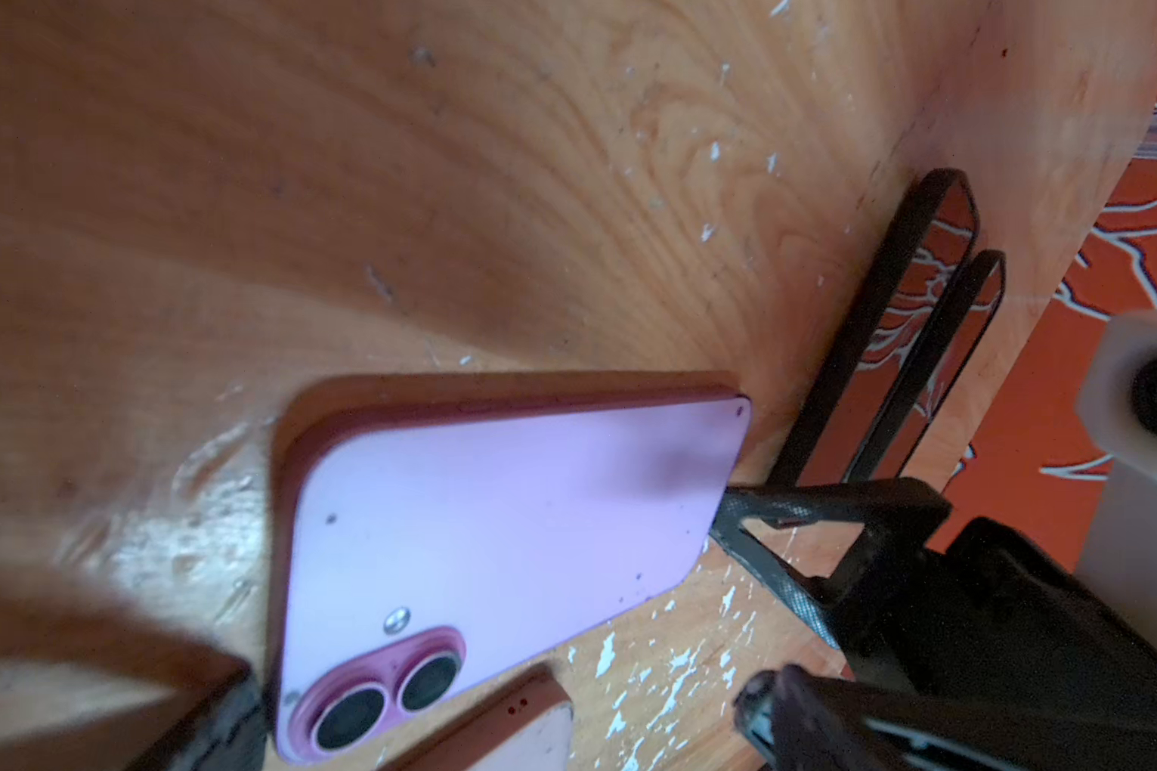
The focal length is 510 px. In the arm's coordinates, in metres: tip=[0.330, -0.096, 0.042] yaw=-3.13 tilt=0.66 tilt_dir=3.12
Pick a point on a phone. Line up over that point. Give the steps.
Phone: pixel (479, 527)
Going straight down, the gripper lands at: (439, 614)
Error right in the picture ≈ 0.010 m
Error up in the picture ≈ 0.017 m
Picture right, in the arm's axes = (cos(yaw), sin(yaw)) = (cos(-3.13), sin(-3.13)) = (-1.000, -0.012)
Picture up, in the arm's axes = (-sin(yaw), cos(yaw)) = (0.012, -1.000)
Move = error right × picture right + error up × picture up = 0.010 × (-1.000, -0.012) + 0.017 × (0.012, -1.000) = (-0.010, -0.017) m
New position = tip + move = (0.330, -0.096) + (-0.010, -0.017) = (0.320, -0.113) m
Length of the move = √((-0.010)² + (-0.017)²) = 0.01972 m
Lined up to begin with (within 0.02 m)? 0.01972 < 0.02, so yes
